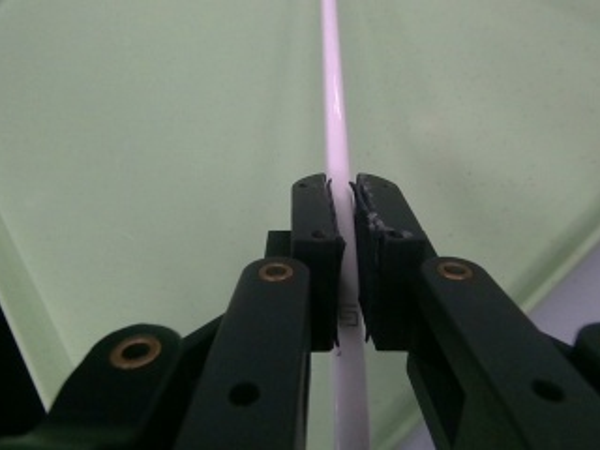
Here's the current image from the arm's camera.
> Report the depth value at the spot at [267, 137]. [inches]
About 7.0 inches from the camera.
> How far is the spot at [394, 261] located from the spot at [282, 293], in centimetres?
~2.5 centimetres
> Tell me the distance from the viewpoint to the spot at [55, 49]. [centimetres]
Maybe 25.7 centimetres.
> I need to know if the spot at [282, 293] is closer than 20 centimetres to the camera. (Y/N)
Y
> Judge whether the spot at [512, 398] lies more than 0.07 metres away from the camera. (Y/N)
N
